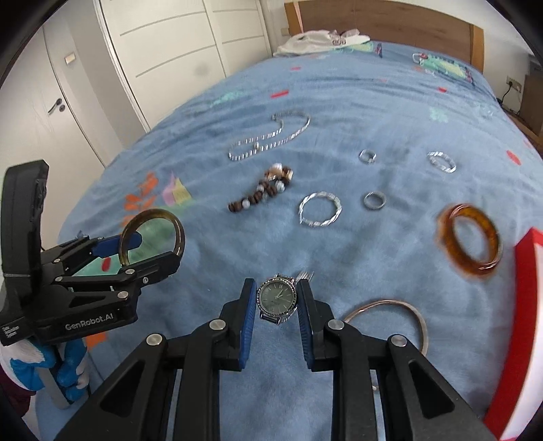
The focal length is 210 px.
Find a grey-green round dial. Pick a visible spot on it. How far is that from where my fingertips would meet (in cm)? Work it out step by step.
Where the fingertips would meet: at (278, 288), depth ≈ 12.9 cm
Grey-green round dial: at (277, 299), depth ≈ 11.3 cm
Ahead = object depth − fingertip depth = 11.3 − 12.9 = -1.6 cm
Right of the fingertips ≈ 0.0 cm
Down from the fingertips ≈ 0.2 cm
Total distance = √(ahead² + right² + down²) = √((-1.6)² + 0.0² + 0.2²) = 1.6 cm
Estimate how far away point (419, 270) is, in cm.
13.7
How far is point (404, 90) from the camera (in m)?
0.374
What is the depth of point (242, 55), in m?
1.192
